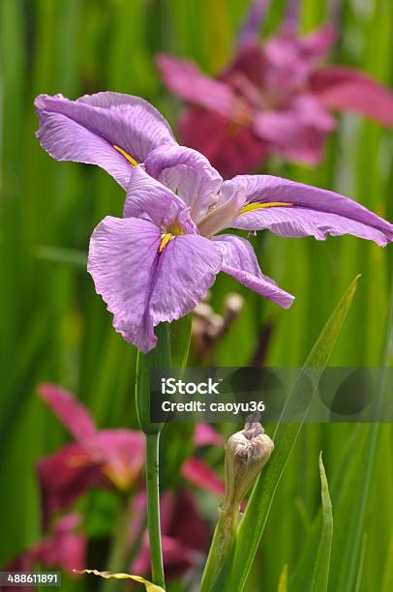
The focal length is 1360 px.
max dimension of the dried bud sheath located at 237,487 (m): 0.059
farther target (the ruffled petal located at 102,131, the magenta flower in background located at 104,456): magenta flower in background
